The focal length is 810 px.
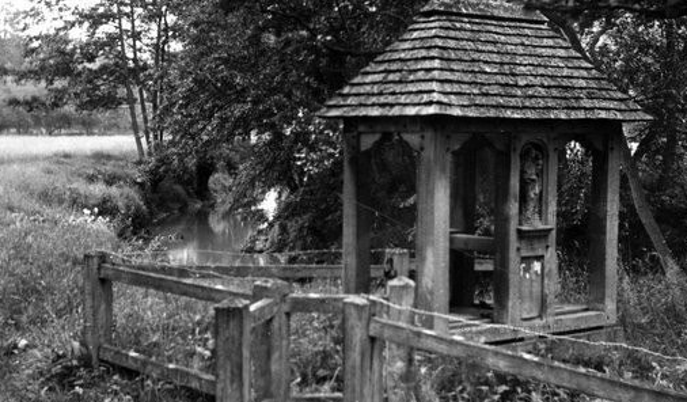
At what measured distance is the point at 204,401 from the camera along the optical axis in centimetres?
645

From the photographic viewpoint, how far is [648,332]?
8.45m

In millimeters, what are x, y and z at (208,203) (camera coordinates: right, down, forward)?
(-5201, 81, 31467)

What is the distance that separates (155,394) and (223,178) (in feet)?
89.9

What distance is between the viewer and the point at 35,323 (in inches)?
358

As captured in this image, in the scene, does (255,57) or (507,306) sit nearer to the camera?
(507,306)

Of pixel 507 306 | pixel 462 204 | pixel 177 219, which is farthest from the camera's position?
pixel 177 219

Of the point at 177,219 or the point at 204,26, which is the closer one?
the point at 204,26

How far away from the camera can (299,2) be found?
43.8 ft

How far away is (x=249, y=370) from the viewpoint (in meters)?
5.38

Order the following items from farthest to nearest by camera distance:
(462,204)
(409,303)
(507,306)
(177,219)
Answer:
(177,219) → (462,204) → (507,306) → (409,303)

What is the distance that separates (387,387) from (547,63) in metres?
4.15

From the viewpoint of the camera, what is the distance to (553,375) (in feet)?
14.4

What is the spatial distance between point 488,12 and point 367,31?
18.4ft

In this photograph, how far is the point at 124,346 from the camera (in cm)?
773

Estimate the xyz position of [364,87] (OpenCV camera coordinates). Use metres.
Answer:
(0.20, -1.08, 7.79)

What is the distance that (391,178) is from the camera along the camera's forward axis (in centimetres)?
1381

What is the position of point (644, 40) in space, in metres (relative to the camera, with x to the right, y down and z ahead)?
(5.18, -2.77, 13.92)

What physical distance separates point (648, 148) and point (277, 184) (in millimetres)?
6769

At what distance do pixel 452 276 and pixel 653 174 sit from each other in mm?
7402

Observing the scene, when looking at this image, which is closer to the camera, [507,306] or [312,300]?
[312,300]

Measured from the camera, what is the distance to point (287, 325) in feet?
19.7

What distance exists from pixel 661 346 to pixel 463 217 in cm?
254
